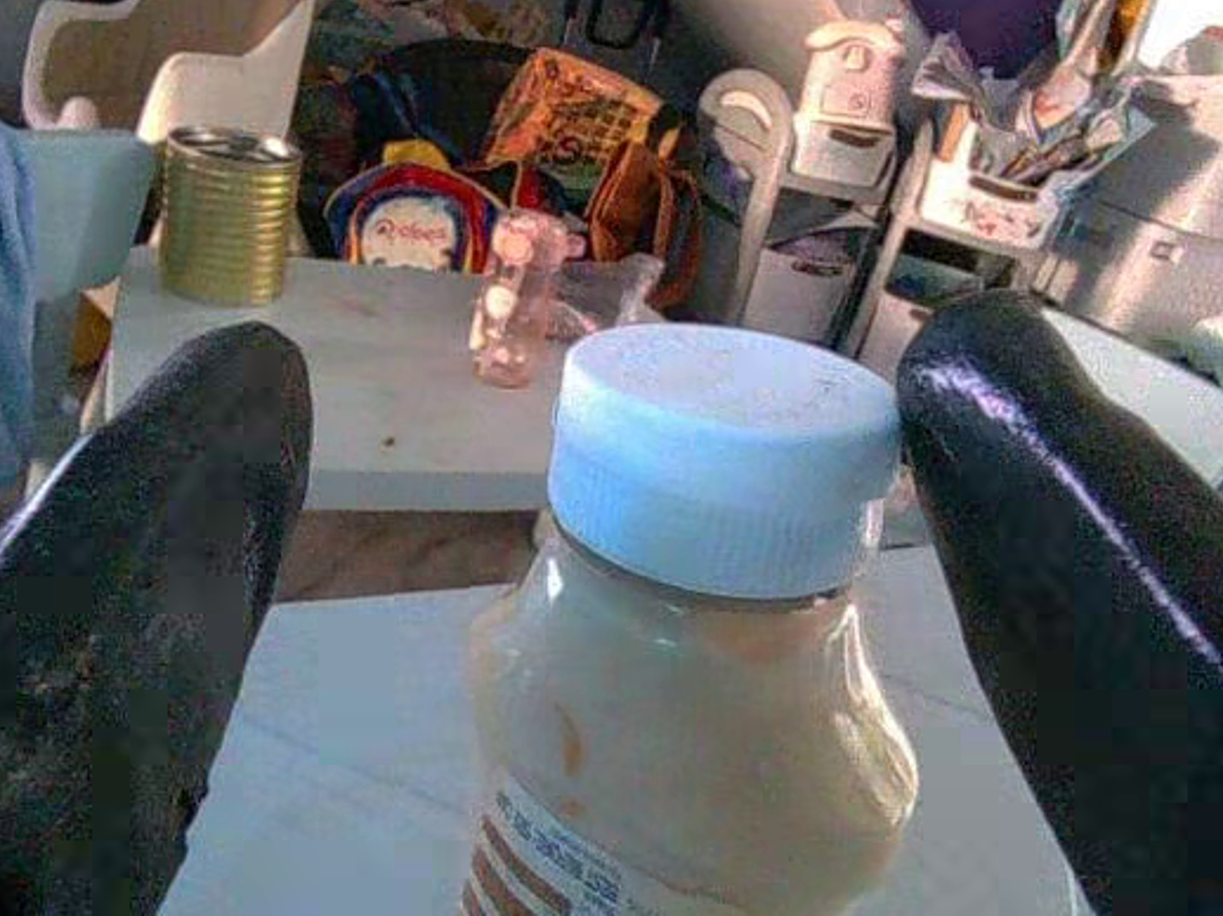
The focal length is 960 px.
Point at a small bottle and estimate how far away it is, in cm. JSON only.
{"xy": [700, 681], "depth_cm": 8.8}
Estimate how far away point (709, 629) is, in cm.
8.7
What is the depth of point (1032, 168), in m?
1.43
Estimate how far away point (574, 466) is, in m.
0.09
